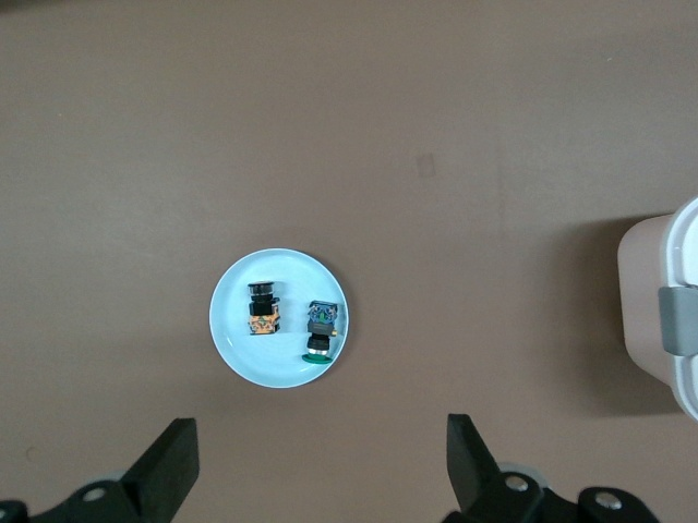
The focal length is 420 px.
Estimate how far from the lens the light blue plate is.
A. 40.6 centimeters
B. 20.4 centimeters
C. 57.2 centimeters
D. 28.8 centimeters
C
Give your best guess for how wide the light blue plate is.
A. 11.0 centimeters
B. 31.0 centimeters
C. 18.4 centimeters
C
